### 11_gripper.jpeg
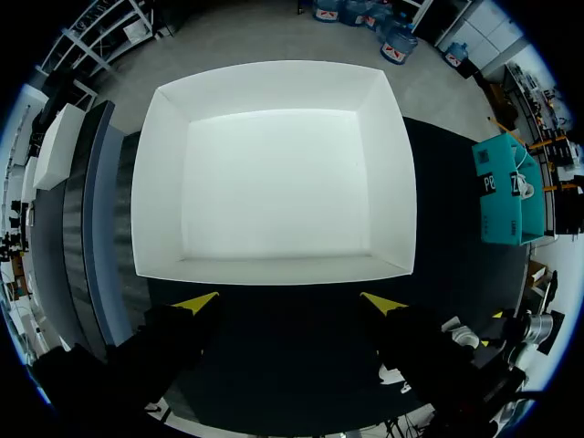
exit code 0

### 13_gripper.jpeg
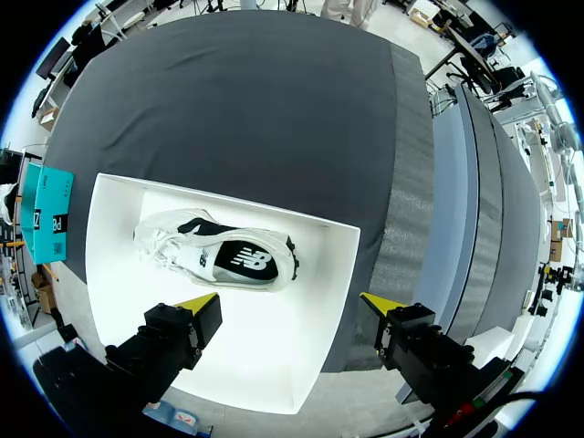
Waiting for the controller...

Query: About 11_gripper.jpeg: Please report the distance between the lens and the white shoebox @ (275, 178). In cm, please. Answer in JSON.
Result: {"estimate_cm": 34.5}
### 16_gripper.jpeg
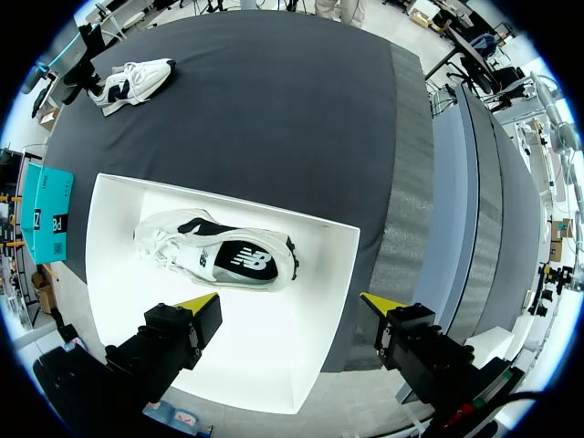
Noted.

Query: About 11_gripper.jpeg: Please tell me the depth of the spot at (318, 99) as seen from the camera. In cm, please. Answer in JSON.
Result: {"estimate_cm": 31.0}
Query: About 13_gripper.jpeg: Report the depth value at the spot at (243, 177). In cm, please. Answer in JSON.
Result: {"estimate_cm": 32.5}
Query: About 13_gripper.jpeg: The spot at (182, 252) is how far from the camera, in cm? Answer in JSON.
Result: {"estimate_cm": 23.1}
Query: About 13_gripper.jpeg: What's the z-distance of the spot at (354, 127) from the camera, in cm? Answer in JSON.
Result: {"estimate_cm": 34.0}
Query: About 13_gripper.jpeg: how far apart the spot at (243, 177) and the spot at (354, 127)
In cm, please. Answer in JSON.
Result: {"estimate_cm": 24.1}
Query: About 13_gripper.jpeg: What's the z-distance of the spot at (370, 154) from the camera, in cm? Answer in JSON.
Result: {"estimate_cm": 34.2}
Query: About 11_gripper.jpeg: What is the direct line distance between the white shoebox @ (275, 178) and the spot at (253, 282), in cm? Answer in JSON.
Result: {"estimate_cm": 20.1}
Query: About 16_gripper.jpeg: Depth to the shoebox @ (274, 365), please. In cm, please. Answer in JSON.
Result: {"estimate_cm": 32.3}
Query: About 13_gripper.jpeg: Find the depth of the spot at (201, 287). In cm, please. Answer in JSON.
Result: {"estimate_cm": 31.7}
